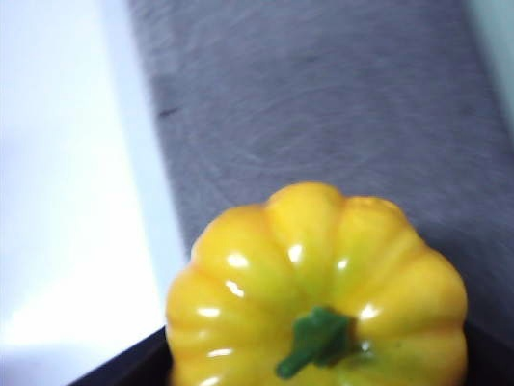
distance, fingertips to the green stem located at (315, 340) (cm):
3.8
